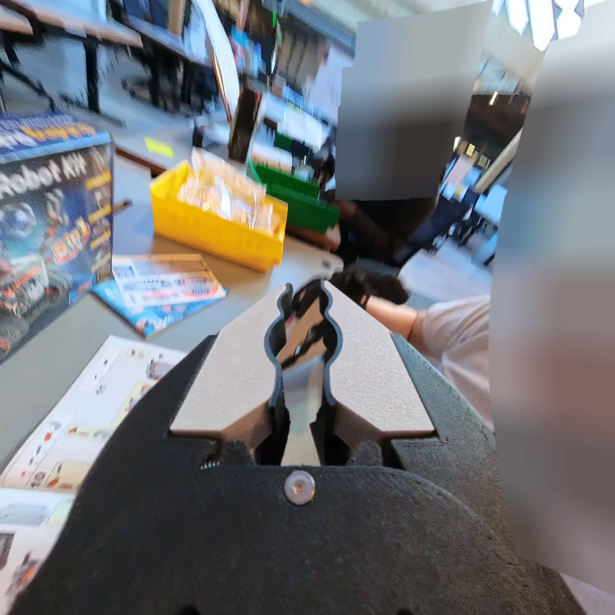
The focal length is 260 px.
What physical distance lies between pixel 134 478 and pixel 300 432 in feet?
1.199

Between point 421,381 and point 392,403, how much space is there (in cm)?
1.3

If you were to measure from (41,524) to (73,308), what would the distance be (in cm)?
26.5

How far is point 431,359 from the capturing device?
17.97 inches

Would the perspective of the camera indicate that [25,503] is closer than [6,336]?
Yes

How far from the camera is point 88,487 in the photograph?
0.177 feet

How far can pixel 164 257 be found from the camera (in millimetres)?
525

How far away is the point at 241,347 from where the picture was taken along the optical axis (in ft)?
0.293

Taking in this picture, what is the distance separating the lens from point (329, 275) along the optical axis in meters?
0.771

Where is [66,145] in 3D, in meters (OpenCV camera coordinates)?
(-0.241, -0.162, 0.258)

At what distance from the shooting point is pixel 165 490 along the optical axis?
1.97 inches

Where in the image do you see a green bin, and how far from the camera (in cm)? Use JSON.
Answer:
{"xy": [299, 199], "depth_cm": 77.3}

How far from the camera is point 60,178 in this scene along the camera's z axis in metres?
0.264

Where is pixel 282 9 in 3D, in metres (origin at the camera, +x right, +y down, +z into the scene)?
(-0.489, -5.721, 4.958)

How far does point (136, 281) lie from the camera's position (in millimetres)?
451

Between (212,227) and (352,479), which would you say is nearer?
(352,479)

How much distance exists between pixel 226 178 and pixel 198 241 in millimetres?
190

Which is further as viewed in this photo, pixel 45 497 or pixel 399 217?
pixel 399 217
